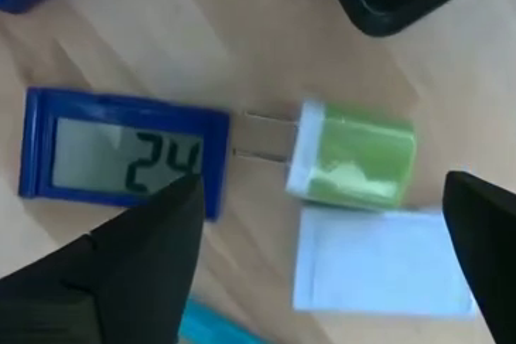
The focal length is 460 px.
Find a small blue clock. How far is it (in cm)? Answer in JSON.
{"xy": [113, 145], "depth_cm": 14.8}
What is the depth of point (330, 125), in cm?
13.6
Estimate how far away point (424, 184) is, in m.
0.166
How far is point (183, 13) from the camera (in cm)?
15.8
